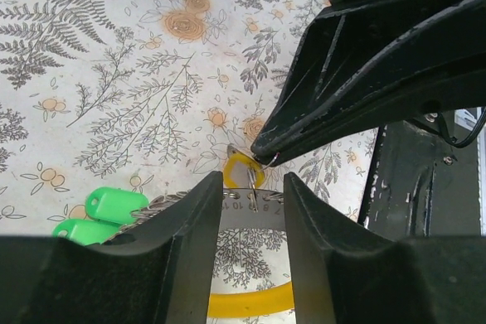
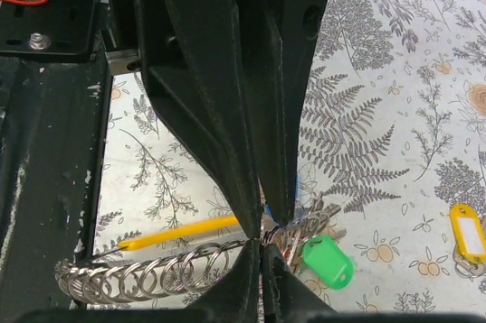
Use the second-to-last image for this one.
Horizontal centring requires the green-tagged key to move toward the right.
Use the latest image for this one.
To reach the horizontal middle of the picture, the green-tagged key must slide left.
